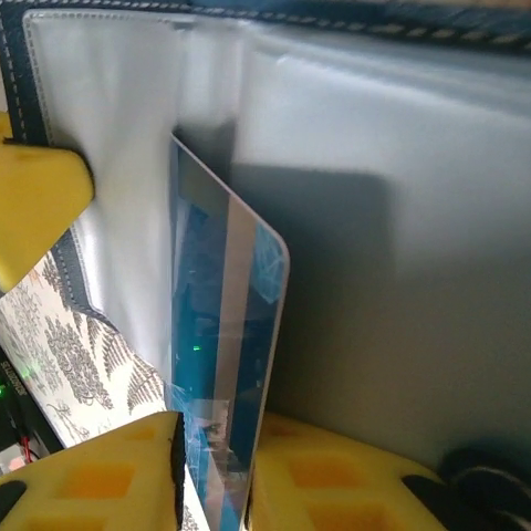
In the plane normal to the approach direction, the tool must move to align with the thin credit card by 0.3 cm right and 4.2 cm up.
